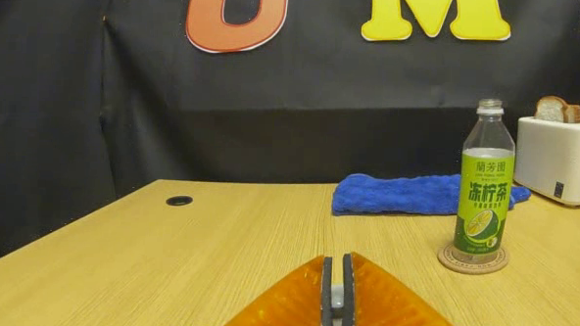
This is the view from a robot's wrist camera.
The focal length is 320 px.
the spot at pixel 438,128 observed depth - 59 centimeters.
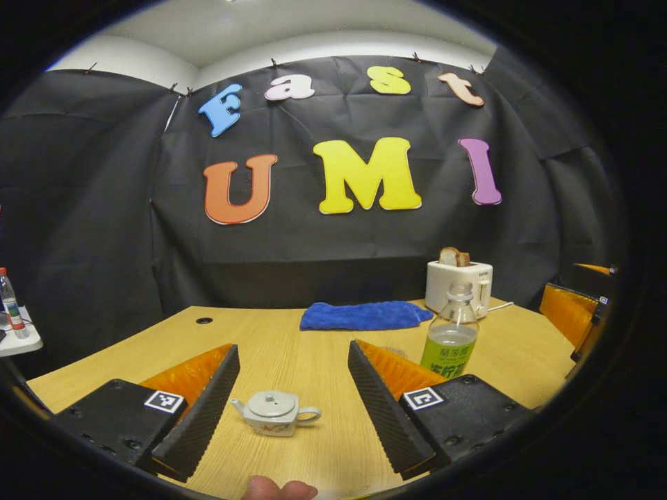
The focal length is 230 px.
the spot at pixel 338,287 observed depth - 70 centimeters.
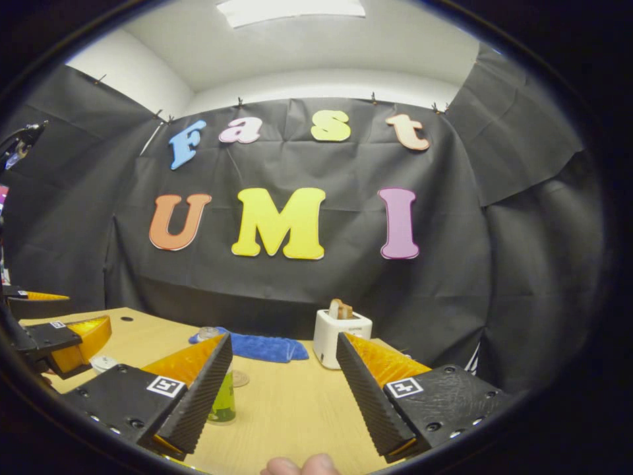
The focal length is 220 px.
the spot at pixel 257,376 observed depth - 40 centimeters.
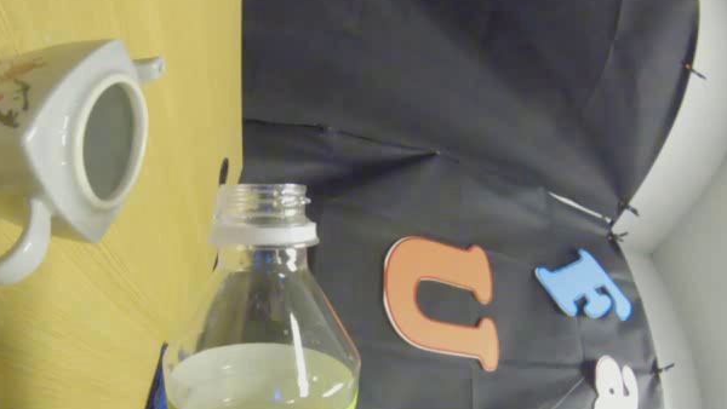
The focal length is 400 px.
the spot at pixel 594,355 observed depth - 87 centimeters.
